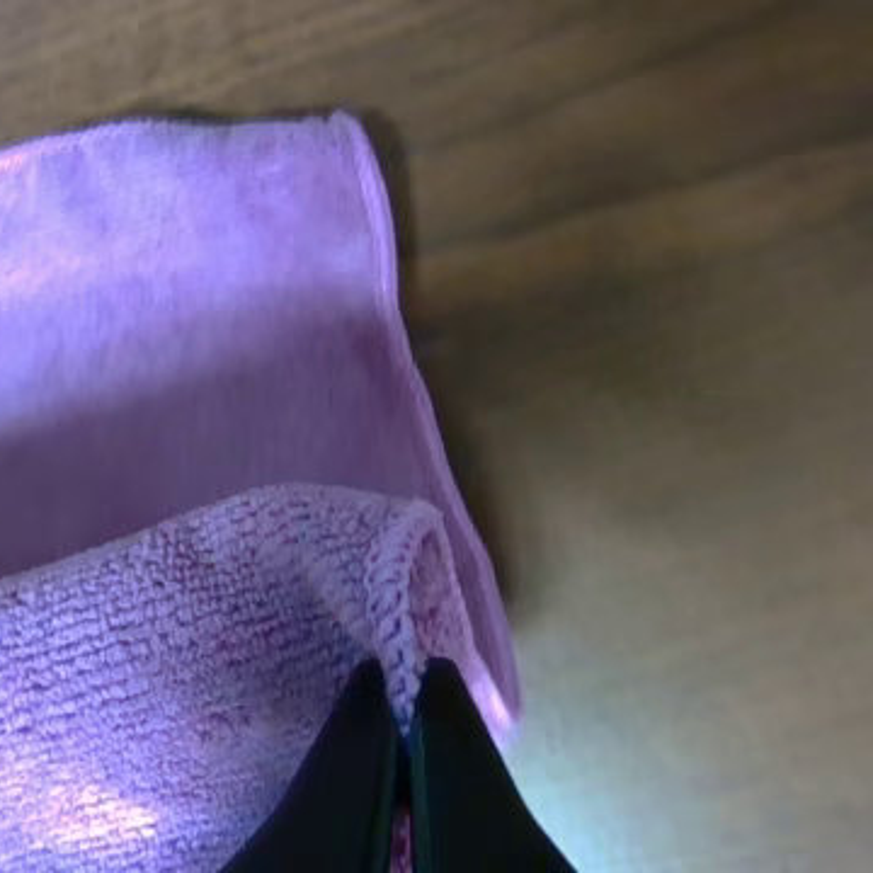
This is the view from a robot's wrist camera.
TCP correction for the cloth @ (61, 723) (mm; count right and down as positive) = [-57, +28]
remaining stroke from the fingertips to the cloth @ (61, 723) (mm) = 27
